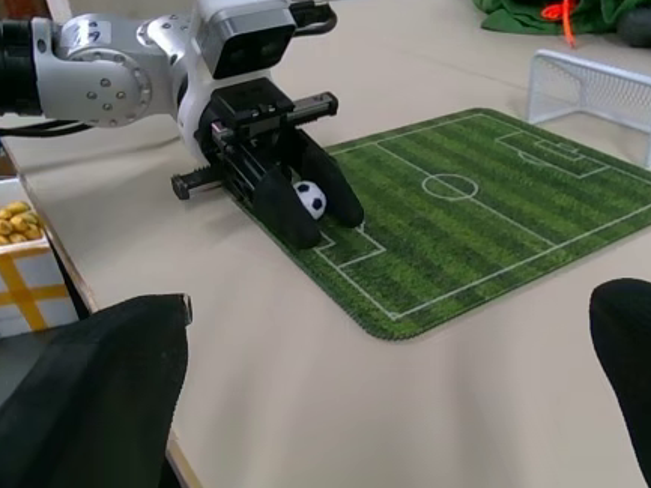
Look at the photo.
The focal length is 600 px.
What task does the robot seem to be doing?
It seems to be picking up or placing a small ball on a toy playing field.
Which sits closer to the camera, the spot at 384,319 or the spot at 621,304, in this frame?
Closer: the spot at 621,304
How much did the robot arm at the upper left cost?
The photo can't show the robot arm's price, so I can't tell.
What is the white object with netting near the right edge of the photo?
It is a miniature goal.
